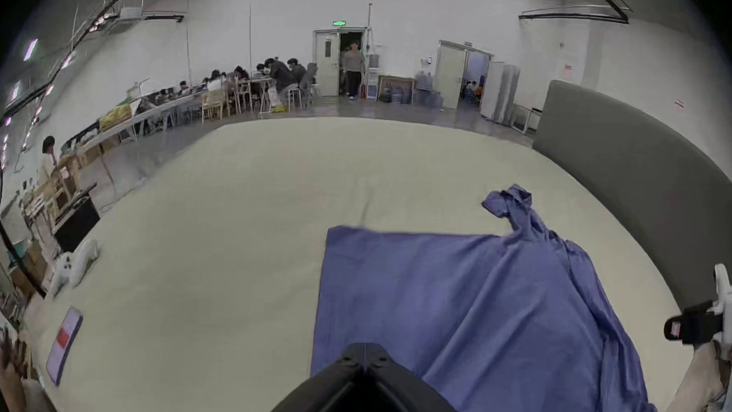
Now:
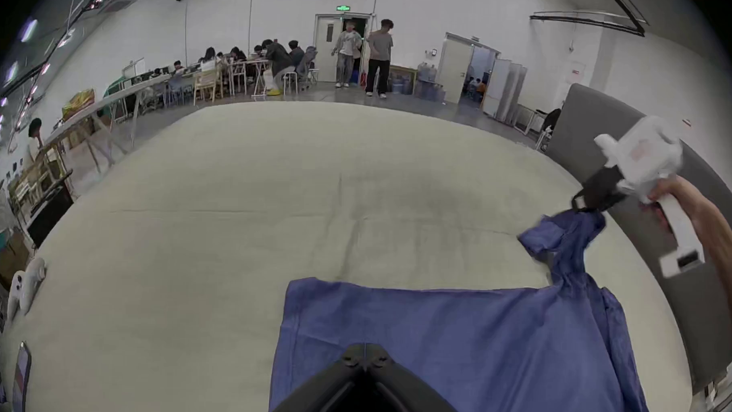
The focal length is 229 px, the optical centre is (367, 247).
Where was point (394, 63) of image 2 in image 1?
[391, 73]
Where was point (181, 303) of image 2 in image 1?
[252, 248]
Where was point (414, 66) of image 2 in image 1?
[412, 75]
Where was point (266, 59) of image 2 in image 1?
[270, 77]
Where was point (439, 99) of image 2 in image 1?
[437, 106]
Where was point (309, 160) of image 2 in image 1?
[330, 163]
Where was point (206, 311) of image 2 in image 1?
[273, 250]
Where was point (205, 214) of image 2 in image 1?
[259, 199]
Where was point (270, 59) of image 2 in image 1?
[274, 77]
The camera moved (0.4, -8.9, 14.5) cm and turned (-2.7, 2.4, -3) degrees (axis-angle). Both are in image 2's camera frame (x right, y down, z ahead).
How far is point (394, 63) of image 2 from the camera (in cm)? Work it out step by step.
In image 1: (391, 73)
Lens distortion: too large to triangulate
Depth ≈ 503.4 cm
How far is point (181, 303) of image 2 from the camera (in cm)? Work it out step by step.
In image 1: (252, 248)
Lens distortion: too large to triangulate
Depth ≈ 19.9 cm
